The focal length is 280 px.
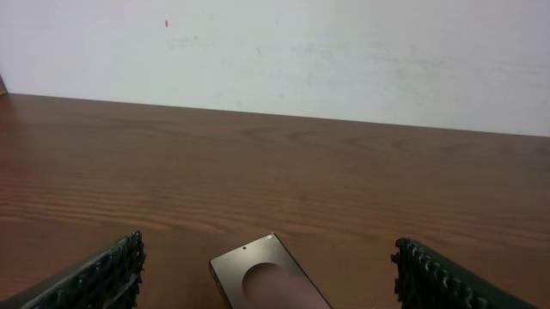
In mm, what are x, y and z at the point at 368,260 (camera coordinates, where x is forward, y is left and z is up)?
(300, -99, -114)

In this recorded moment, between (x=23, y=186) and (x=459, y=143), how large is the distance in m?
0.741

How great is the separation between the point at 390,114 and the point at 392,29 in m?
0.184

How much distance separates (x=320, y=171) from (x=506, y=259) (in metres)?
0.249

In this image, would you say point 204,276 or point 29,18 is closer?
point 204,276

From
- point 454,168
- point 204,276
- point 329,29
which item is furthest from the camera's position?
point 329,29

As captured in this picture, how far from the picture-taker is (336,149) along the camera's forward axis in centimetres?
50.7

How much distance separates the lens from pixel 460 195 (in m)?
0.412

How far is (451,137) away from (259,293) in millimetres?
532

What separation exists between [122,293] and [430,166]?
502 mm

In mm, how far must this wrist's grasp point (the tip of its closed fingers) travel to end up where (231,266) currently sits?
204

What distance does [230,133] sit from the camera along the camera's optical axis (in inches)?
21.39

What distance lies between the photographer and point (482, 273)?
296 mm

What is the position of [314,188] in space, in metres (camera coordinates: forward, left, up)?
(0.405, -0.054, -0.048)

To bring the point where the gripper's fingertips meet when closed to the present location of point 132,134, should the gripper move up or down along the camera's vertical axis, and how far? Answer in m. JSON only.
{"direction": "up", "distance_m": 0.073}

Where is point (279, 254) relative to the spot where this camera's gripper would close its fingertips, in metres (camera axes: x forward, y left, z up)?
(0.199, -0.004, -0.071)

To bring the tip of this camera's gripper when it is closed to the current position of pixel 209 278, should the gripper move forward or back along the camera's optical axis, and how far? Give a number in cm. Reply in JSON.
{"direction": "forward", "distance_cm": 18.1}

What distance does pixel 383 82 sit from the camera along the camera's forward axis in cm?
59.9

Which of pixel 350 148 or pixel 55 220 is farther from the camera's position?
pixel 350 148

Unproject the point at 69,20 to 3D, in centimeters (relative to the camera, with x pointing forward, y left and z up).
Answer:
(54.7, 41.2, 26.8)

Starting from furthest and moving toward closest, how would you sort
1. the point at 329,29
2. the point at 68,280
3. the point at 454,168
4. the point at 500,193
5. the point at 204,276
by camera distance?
the point at 329,29
the point at 454,168
the point at 500,193
the point at 204,276
the point at 68,280

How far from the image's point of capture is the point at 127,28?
55.3cm

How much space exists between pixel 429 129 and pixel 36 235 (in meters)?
0.695

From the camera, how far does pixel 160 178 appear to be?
411 mm

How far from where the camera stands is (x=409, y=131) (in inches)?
23.44

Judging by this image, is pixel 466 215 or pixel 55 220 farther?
pixel 466 215

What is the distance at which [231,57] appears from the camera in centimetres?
57.6
